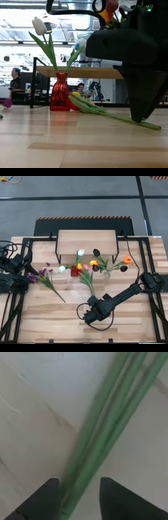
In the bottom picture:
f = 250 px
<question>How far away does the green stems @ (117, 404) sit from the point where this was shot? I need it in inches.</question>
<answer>4.7 in</answer>
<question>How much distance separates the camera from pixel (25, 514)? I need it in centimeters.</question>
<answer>6.9 cm</answer>
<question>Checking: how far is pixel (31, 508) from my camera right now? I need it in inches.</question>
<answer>2.9 in</answer>
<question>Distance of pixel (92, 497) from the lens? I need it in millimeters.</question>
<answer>119 mm</answer>
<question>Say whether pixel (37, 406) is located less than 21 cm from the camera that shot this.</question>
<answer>Yes</answer>
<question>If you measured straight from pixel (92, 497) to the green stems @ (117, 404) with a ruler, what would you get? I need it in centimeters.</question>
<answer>4.5 cm</answer>
